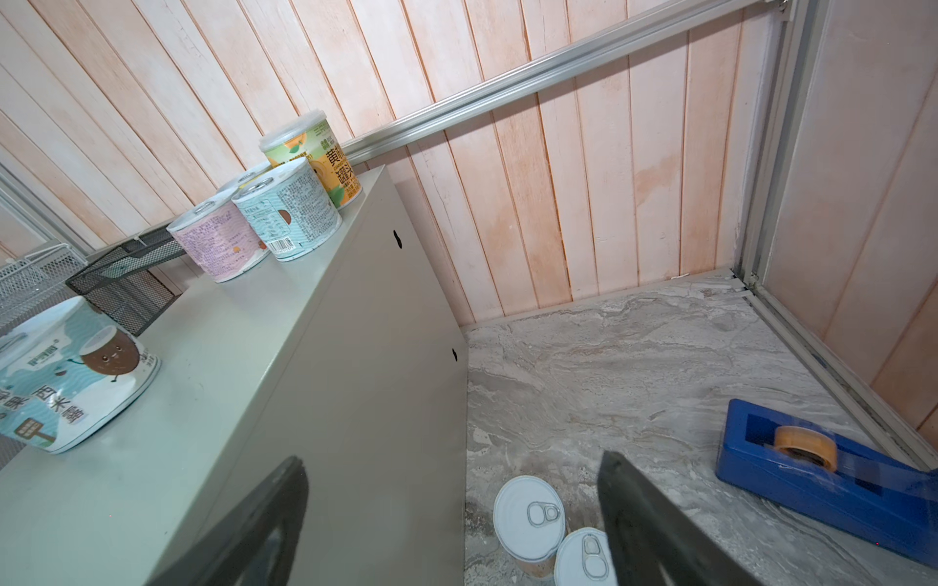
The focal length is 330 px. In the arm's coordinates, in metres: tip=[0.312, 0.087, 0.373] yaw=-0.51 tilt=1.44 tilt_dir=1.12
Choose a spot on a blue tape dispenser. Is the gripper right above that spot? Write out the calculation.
Blue tape dispenser: pixel (812, 457)
Going straight down, the gripper lands: below the image
Error right in the image: about 0.236 m
Error up in the image: about 0.108 m
Image right, in the arm's axes = (cos(yaw), sin(yaw)) = (cos(-0.51), sin(-0.51)) = (0.873, -0.488)
Image up, in the arm's axes = (-sin(yaw), cos(yaw)) = (0.488, 0.873)
Move = error right * image right + error up * image up = 0.236 * (0.873, -0.488) + 0.108 * (0.488, 0.873) = (0.259, -0.021) m
New position = tip + move = (0.312, 0.087) + (0.259, -0.021) = (0.571, 0.066) m
Distance to move = sqrt(0.259^2 + (-0.021)^2) = 0.260 m
Lined up (within 0.02 m)? 0.260 >= 0.02, so no
